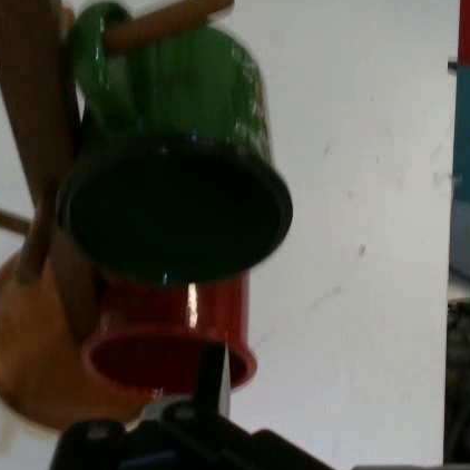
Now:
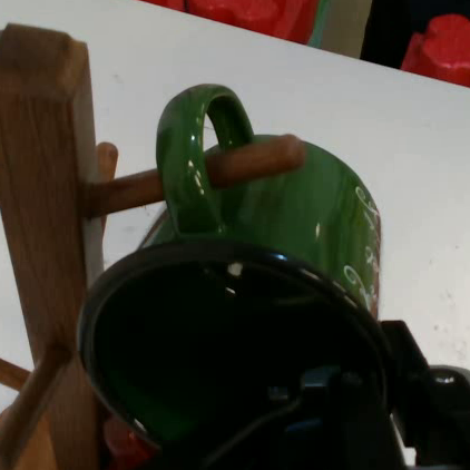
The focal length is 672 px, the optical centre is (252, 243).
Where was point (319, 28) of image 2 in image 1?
out of view
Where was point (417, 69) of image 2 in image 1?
out of view
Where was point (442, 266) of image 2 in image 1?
[383, 105]
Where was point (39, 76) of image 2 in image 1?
out of view
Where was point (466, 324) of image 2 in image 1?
[404, 156]
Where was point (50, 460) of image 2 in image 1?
[51, 300]
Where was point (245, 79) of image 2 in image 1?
out of view
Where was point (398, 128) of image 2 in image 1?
out of view
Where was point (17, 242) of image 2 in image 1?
[10, 101]
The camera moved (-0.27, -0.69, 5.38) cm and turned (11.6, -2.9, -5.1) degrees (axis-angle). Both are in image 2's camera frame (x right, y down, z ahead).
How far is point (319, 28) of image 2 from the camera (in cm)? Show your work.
Match in image 1: out of view, so can't triangulate
Depth by eye ≈ 120.3 cm
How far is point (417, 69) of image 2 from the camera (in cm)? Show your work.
Match in image 1: out of view, so can't triangulate
Depth by eye ≈ 82.2 cm
